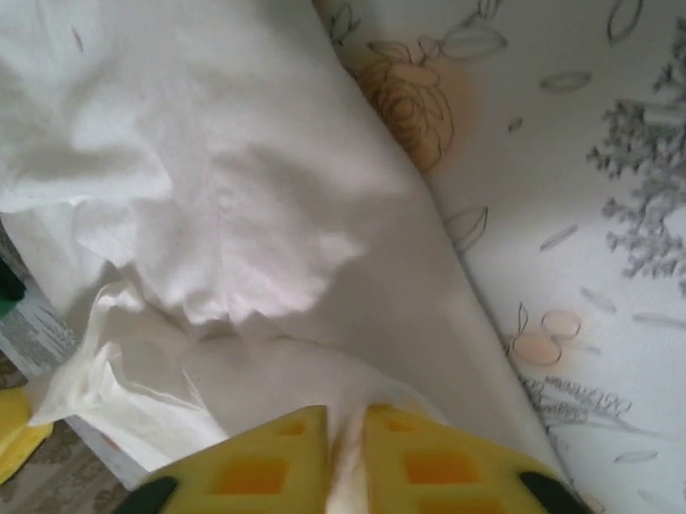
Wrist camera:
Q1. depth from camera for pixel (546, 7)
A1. roughly 7.3 centimetres

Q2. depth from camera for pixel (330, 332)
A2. roughly 11.7 centimetres

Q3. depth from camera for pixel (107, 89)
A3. roughly 12.6 centimetres

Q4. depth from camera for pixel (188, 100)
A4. roughly 11.0 centimetres

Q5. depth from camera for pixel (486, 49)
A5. roughly 8.2 centimetres

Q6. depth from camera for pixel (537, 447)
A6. roughly 12.2 centimetres

